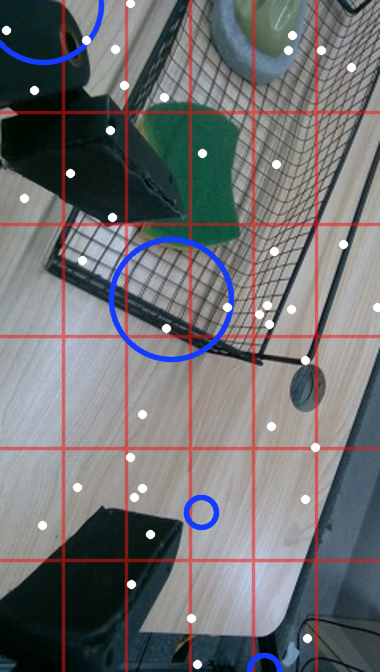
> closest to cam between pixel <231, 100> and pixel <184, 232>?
Pixel <184, 232>
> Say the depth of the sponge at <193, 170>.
Roughly 0.252 m
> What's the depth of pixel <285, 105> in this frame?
Roughly 0.317 m
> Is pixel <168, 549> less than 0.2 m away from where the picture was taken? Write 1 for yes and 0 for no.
1
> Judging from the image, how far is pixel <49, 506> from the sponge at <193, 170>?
Roughly 0.265 m
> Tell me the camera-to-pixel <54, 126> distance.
Roughly 0.062 m
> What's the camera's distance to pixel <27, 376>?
Roughly 0.234 m
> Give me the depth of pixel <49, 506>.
Roughly 0.246 m
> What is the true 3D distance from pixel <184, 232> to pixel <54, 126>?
Roughly 0.195 m
